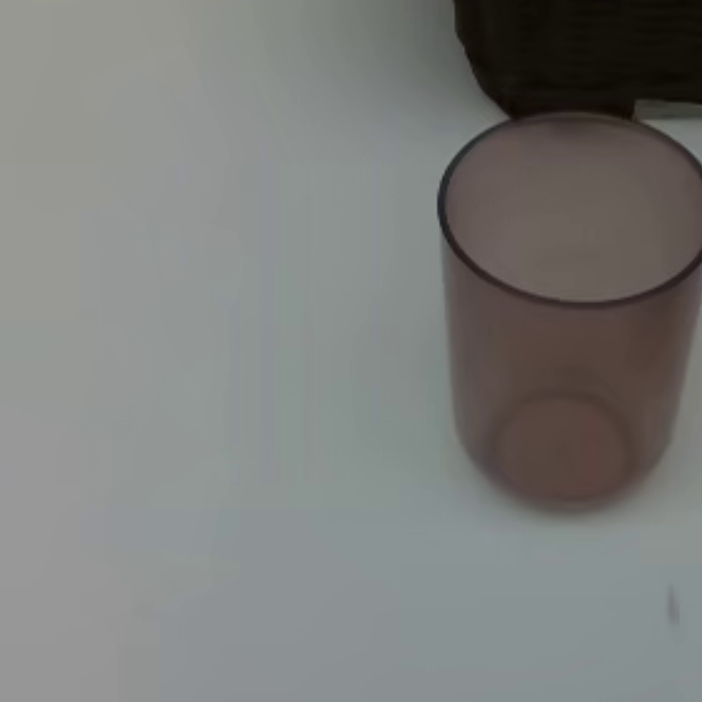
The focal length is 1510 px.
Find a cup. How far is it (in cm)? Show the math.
Position in the image: (578, 218)
Edges: (579, 113), (579, 505)
Size in the image = 505 - 113 = 392 px
True size ~ 10.8 cm
Distance from the camera = focal length * true size / size in the image = 1510 * 10.8 / 392 = 41.6 cm
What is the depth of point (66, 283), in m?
0.477
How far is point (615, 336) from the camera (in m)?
0.361
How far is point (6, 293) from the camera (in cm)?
47.3
